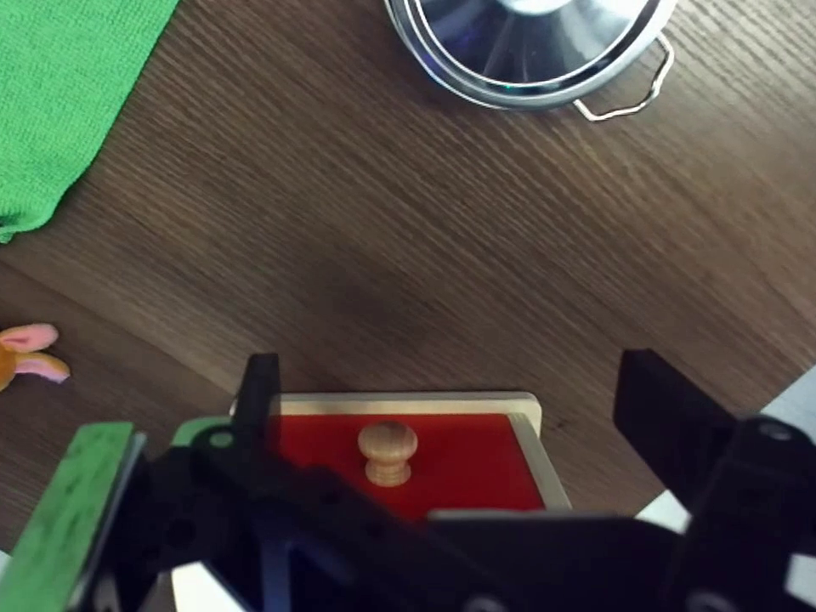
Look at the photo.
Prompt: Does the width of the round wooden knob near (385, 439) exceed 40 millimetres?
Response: no

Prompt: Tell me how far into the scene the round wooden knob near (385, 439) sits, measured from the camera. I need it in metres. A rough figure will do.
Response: 0.24 metres or so.

